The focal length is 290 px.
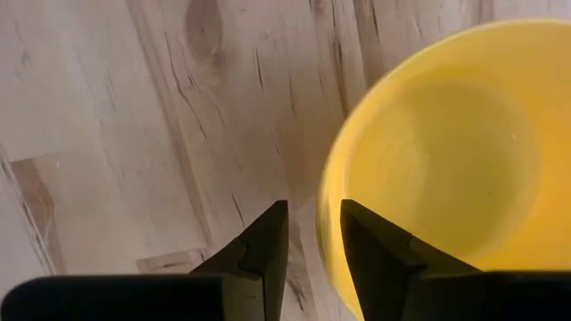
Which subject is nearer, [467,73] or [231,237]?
[467,73]

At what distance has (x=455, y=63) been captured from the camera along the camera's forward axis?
11.4 cm

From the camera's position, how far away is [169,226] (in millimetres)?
149

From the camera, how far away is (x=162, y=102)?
135 millimetres

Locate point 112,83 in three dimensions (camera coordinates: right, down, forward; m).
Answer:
(-0.082, -0.037, 0.134)

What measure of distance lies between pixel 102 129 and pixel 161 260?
7.4cm

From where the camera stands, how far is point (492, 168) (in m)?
0.137

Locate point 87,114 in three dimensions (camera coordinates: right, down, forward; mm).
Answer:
(-96, -23, 137)

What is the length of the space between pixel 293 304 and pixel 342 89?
0.384ft

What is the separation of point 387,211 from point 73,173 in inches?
6.26

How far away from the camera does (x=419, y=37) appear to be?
0.127m

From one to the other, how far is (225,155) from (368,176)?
7.0 cm

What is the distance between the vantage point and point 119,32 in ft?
0.422

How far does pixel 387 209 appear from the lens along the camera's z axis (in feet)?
0.471

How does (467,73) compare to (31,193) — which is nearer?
(467,73)

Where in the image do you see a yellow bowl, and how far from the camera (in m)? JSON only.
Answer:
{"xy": [446, 152], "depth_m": 0.137}

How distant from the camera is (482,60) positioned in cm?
11.0
